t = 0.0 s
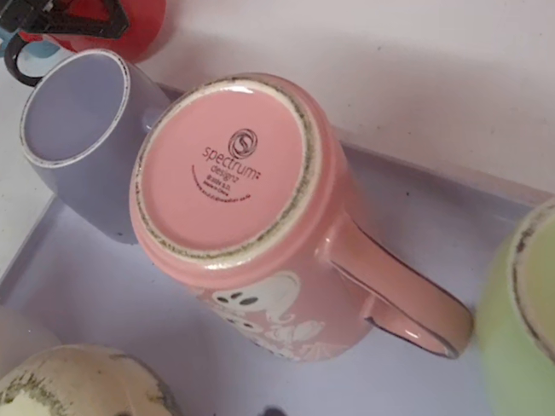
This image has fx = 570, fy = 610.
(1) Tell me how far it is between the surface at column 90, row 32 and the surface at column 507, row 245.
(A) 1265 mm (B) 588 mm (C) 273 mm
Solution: (C)
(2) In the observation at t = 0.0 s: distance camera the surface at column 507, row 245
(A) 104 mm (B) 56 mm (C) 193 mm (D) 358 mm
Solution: (C)
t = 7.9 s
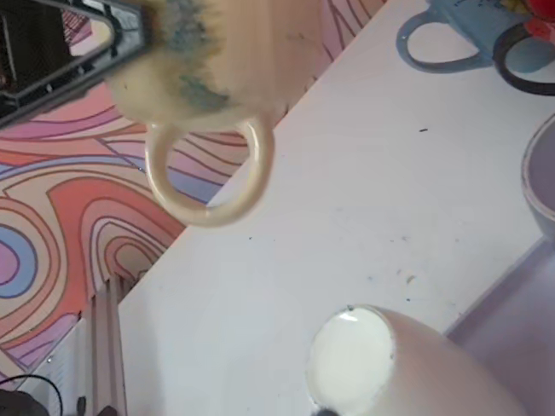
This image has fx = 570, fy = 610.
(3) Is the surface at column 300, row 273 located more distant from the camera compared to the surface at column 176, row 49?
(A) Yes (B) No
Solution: (A)
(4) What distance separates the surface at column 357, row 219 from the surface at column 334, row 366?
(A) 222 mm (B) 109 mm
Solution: (A)
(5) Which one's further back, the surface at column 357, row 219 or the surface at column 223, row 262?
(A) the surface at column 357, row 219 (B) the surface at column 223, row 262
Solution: (B)
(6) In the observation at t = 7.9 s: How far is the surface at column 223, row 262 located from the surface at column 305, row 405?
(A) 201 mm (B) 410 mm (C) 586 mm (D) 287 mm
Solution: (A)
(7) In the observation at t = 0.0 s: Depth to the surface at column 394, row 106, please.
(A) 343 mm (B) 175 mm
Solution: (A)
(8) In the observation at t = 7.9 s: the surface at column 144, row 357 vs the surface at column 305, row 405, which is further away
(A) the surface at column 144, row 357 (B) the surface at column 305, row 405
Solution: (A)
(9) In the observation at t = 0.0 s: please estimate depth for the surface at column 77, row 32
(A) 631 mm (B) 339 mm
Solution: (B)
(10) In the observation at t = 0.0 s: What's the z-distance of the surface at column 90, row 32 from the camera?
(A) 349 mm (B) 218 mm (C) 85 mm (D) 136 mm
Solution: (A)
